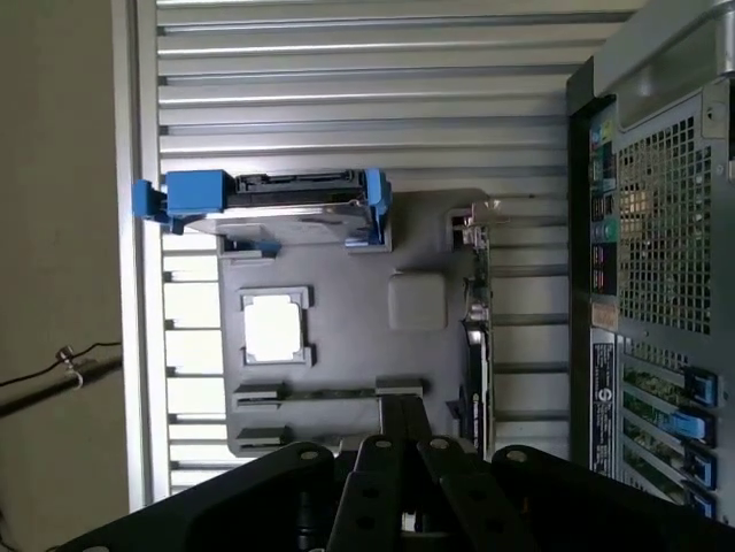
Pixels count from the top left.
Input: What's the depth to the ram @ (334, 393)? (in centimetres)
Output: 36.2 centimetres
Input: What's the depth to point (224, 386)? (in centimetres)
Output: 36.8 centimetres
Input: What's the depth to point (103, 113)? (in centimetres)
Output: 120.1 centimetres
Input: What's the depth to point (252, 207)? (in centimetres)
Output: 21.3 centimetres
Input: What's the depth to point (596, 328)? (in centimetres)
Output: 34.5 centimetres
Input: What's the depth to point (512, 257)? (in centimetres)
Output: 36.5 centimetres
